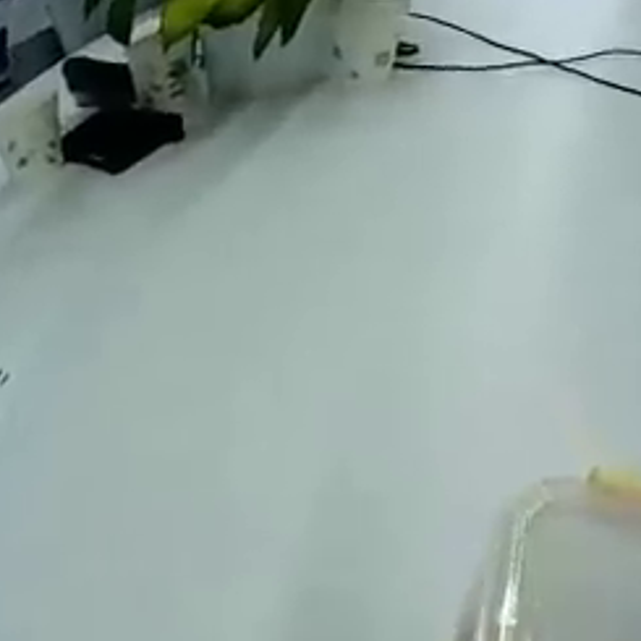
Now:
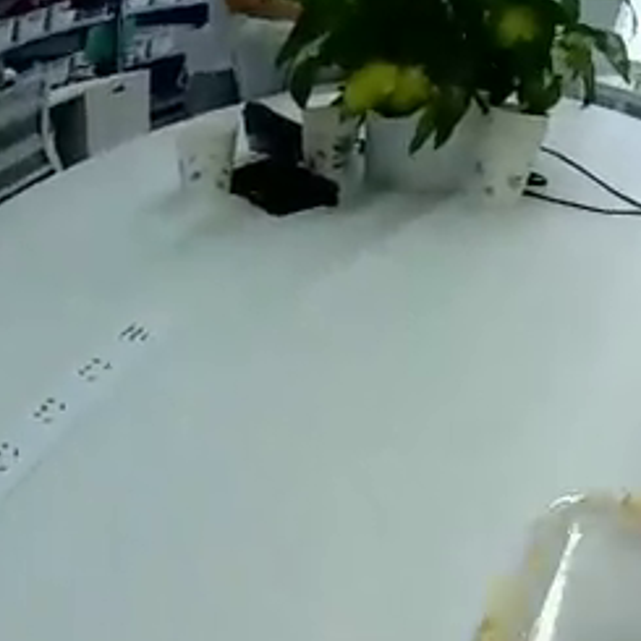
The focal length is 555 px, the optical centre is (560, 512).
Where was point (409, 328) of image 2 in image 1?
[291, 265]
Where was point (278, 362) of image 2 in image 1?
[154, 356]
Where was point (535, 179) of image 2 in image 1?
[404, 48]
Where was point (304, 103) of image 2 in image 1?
[127, 39]
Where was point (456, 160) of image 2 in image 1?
[310, 50]
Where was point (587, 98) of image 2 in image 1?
out of view
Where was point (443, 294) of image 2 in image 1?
[322, 211]
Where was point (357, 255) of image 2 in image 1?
[215, 190]
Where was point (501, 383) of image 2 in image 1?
[410, 307]
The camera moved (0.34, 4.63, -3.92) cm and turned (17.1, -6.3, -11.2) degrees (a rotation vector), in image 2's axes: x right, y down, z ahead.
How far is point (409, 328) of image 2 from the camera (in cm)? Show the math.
Match in image 1: (291, 265)
Lens distortion: too large to triangulate
Depth ≈ 34.5 cm
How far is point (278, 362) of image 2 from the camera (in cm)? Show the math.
Match in image 1: (154, 356)
Lens distortion: too large to triangulate
Depth ≈ 29.3 cm
